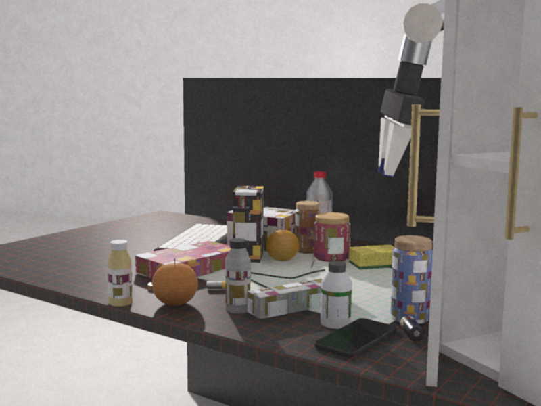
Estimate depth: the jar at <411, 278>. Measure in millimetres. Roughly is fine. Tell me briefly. Approximately 1135 mm.
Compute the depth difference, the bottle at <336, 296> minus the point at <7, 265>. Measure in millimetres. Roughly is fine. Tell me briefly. About -392 mm.
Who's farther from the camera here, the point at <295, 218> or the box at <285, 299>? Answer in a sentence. The point at <295, 218> is more distant.
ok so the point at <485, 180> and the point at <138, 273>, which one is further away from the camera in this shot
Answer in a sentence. That's the point at <138, 273>.
